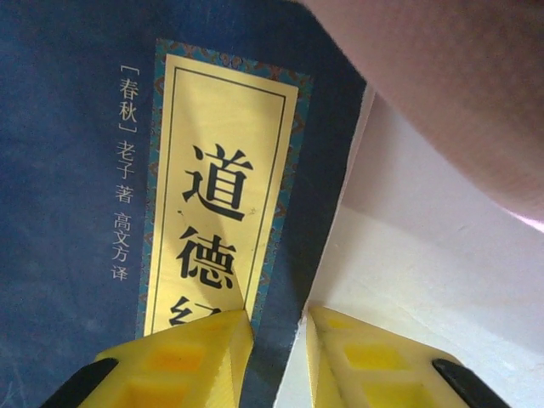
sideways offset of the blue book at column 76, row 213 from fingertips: 5.1 centimetres to the left
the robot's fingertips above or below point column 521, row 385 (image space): above
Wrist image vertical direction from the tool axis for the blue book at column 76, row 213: up
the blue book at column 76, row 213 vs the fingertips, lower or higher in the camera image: higher
